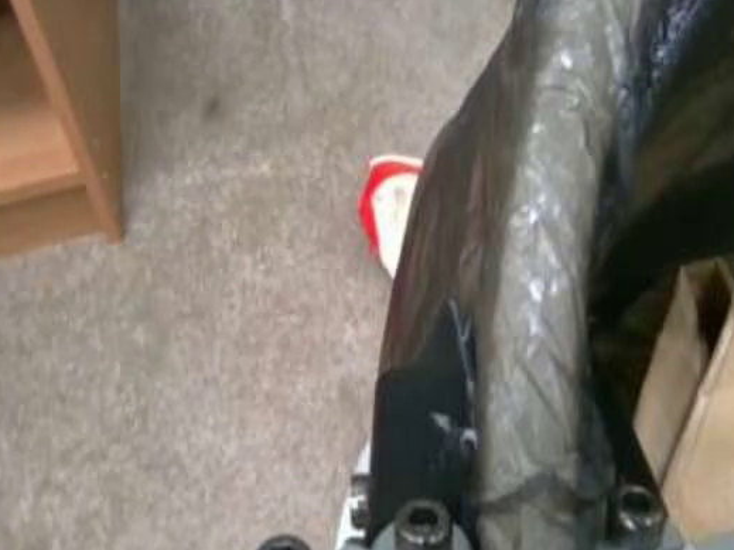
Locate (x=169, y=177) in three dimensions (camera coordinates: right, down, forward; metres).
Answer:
(-0.192, -0.069, 0.691)

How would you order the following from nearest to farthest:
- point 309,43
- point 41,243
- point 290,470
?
point 290,470, point 41,243, point 309,43

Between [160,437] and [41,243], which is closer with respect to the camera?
[160,437]

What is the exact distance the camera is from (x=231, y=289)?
24.36 inches

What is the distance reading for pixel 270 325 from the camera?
59.7 centimetres

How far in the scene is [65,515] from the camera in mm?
520

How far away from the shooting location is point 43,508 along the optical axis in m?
0.523

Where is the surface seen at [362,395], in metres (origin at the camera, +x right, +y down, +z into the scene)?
(-0.003, 0.074, 0.560)

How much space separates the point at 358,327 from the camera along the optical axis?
0.590m

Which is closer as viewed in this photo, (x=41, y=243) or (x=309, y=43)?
(x=41, y=243)

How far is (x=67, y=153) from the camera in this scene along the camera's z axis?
0.612 metres

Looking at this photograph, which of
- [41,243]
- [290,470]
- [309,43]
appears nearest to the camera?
[290,470]

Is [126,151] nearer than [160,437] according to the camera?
No

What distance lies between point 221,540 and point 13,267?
0.295 metres

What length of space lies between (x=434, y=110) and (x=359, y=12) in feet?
0.488

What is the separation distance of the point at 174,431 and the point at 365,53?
0.380 m

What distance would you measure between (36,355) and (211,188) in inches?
7.60

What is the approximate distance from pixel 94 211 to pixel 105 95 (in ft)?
0.312

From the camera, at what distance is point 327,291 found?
0.611 m

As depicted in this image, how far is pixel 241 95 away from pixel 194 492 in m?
0.343

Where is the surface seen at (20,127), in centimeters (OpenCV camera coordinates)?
(-30.5, -9.6, 63.1)

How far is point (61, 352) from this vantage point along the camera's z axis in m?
0.593

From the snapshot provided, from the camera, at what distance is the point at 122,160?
702 millimetres
